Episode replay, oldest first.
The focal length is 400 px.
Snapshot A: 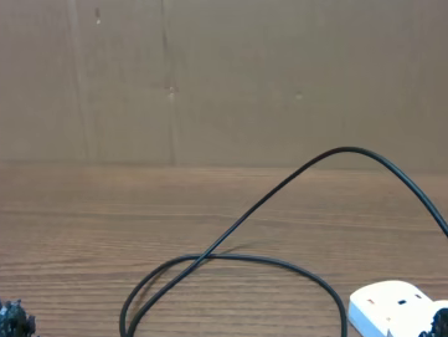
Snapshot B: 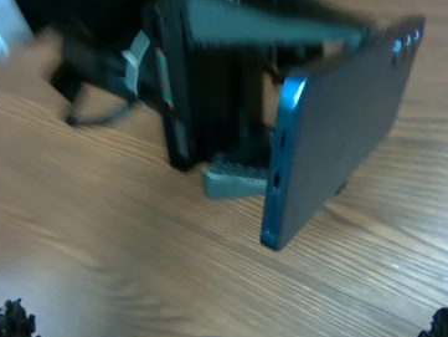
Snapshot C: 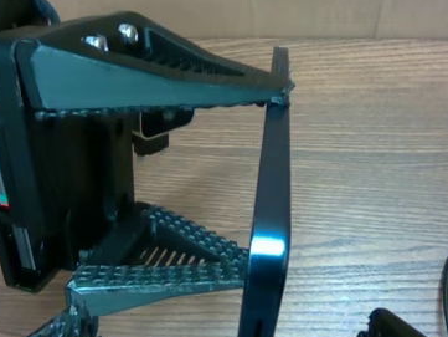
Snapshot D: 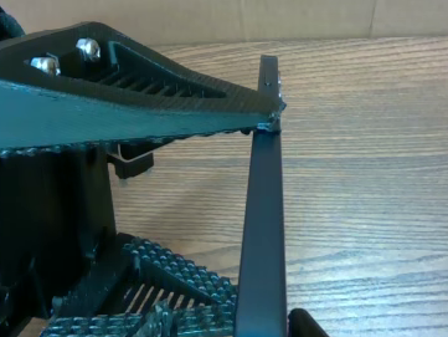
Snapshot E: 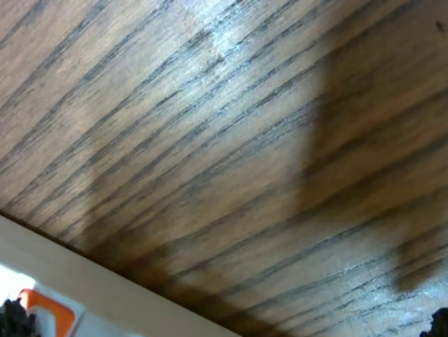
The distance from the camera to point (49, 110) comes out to 10.8 cm.
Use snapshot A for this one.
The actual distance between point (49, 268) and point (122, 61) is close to 32.3 cm.
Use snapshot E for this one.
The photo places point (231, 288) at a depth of 11.4 cm.
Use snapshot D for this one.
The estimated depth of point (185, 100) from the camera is 10.6 cm.
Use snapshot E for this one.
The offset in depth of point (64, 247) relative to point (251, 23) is 2.4 cm.
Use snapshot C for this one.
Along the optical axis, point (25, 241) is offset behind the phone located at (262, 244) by 8.2 cm.
